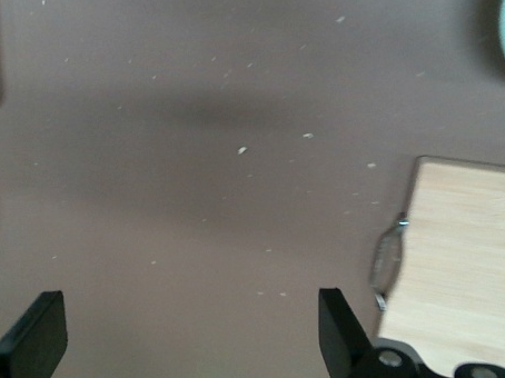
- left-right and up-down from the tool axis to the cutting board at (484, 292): Right: 26 cm / down: 11 cm
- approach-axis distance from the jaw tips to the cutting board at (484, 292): 22 cm
